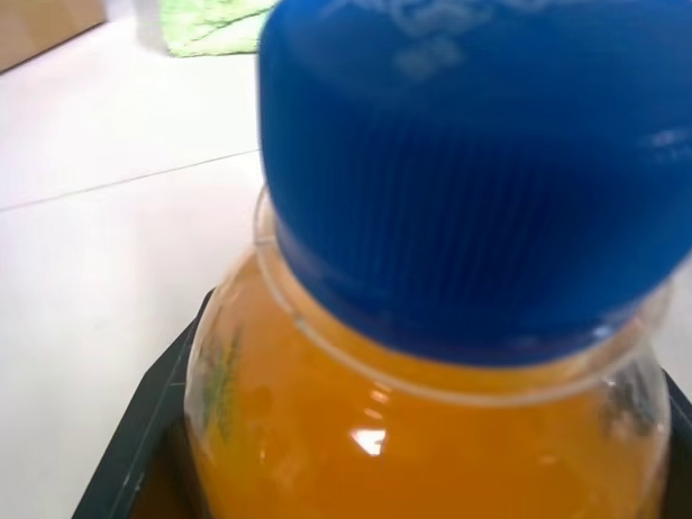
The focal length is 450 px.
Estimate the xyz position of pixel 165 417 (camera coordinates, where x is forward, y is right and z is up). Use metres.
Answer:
(0.065, -0.026, -0.023)

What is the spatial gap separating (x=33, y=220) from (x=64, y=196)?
23mm

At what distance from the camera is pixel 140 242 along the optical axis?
8.74 inches

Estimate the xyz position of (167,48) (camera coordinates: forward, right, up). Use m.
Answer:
(0.380, -0.154, 0.183)

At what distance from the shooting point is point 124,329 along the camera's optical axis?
186mm

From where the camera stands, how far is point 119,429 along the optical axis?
63 millimetres

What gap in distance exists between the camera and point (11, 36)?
12.12 inches

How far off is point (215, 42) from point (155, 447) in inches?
13.30

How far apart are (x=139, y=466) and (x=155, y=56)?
39.8 cm

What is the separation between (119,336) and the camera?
184mm

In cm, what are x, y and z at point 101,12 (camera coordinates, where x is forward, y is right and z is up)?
(35.3, -19.7, 20.0)

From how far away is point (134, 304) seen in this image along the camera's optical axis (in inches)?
7.66

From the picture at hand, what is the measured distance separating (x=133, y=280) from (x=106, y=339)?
33 millimetres

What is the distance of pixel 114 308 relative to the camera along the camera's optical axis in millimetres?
194

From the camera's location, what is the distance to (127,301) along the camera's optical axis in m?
0.196

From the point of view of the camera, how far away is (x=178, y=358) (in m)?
0.074
